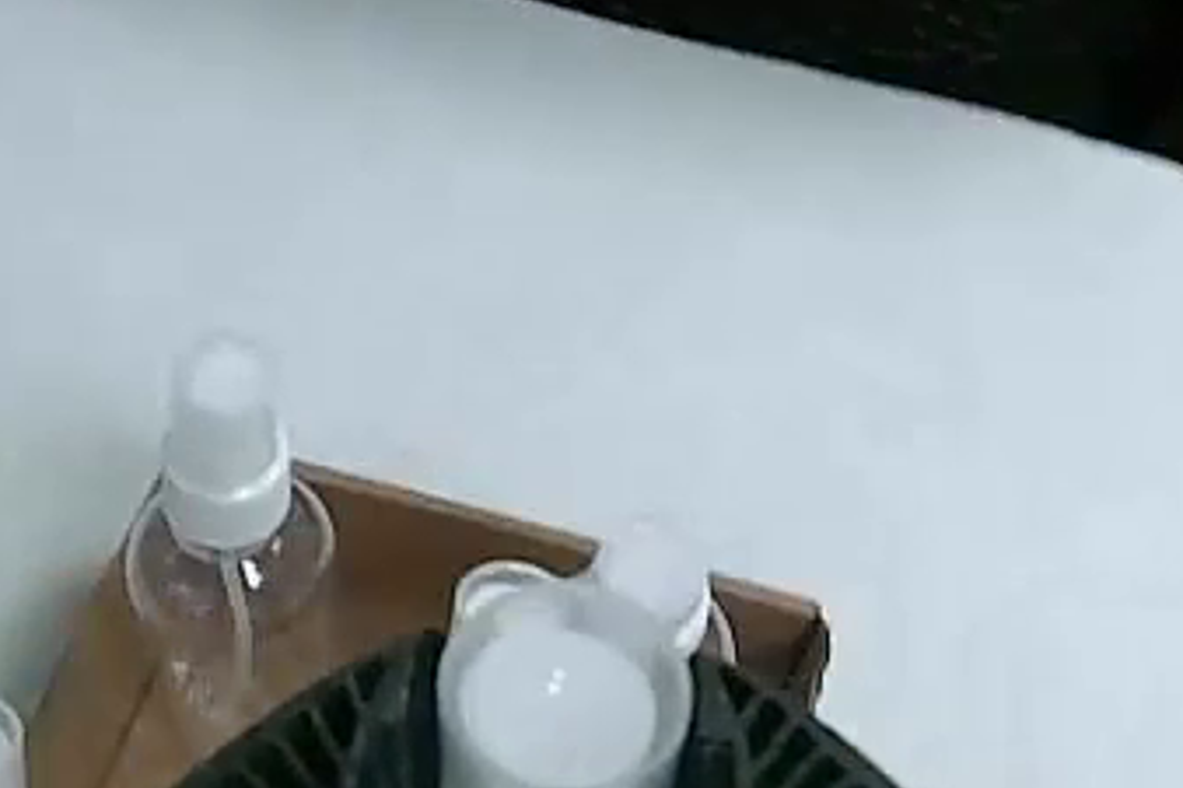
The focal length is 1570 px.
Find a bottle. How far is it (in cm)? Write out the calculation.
Pixel: (232, 544)
Endpoints: (144, 506), (330, 558)
Apparent size = sqrt((330 - 144)^2 + (558 - 506)^2) = 193 px
True size: about 3.8 cm
Distance = focal length * true size / apparent size = 1570 * 3.8 / 193 = 30.9 cm
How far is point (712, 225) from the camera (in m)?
0.508
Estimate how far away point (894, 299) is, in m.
0.498
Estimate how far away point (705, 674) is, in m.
0.135
